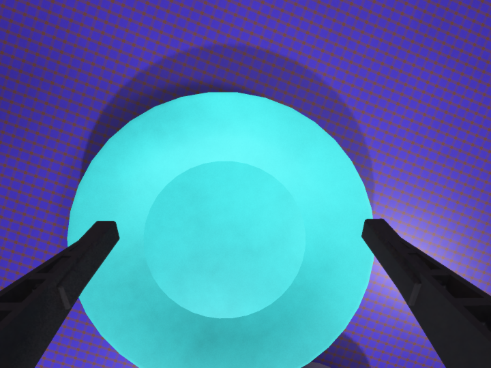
For alignment with the plate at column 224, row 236, how much vertical motion in the tool frame does the gripper need, in m? Roughly is fine.
Answer:
Down: 0.06m.
Up or down in my own frame, to aim at the spot at column 226, row 246?
Answer:
Down.
Determine which is closer to the fingertips between the spot at column 489, row 267 and the spot at column 277, row 315.
Answer:
The spot at column 277, row 315.
